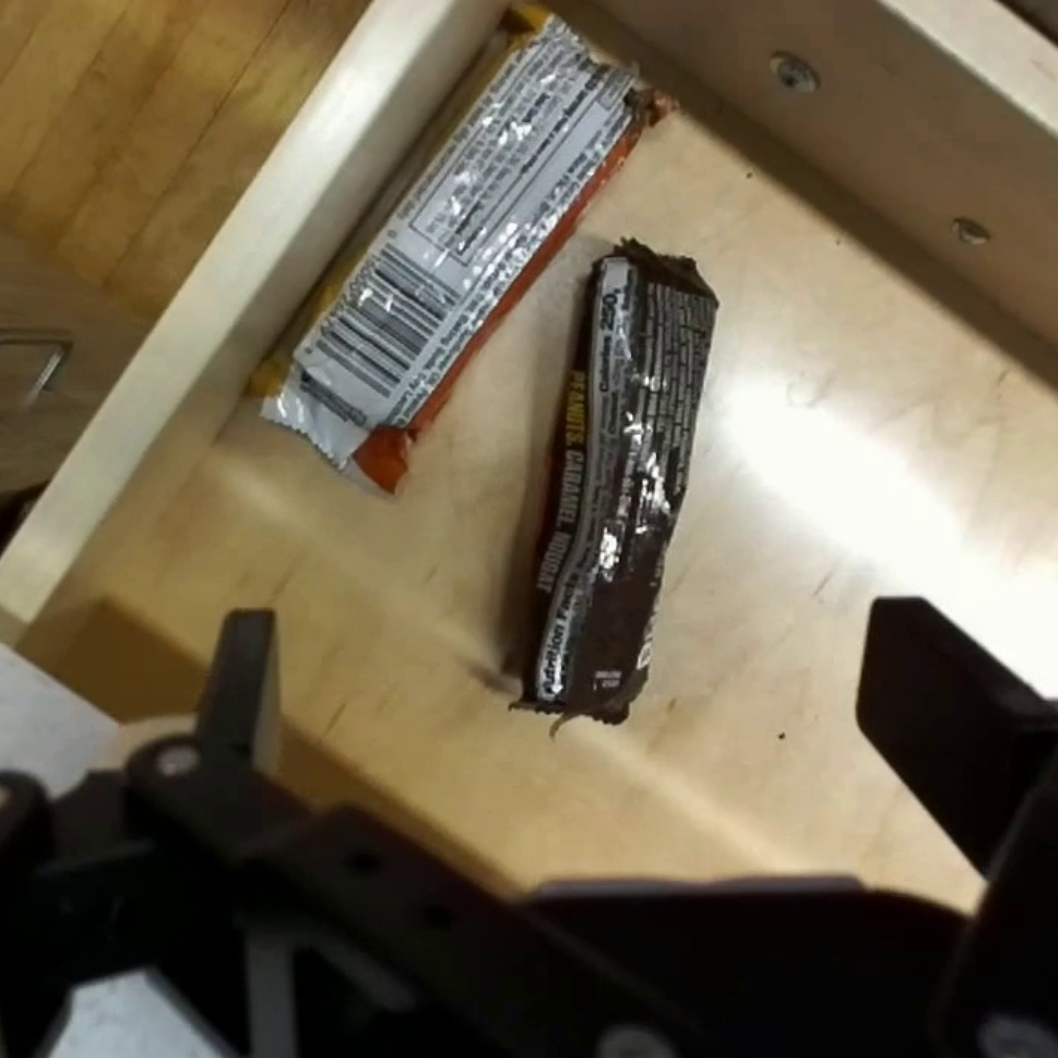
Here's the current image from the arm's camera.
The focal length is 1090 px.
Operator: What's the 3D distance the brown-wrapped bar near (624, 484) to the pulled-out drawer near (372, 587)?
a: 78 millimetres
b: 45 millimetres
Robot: a
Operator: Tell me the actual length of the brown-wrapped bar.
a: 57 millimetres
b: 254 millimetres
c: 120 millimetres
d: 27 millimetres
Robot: c
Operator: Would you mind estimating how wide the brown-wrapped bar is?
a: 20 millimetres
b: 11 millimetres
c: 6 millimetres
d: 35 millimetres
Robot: d
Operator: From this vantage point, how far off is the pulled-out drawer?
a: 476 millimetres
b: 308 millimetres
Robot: b
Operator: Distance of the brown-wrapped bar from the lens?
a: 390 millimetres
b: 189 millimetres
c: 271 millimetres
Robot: c
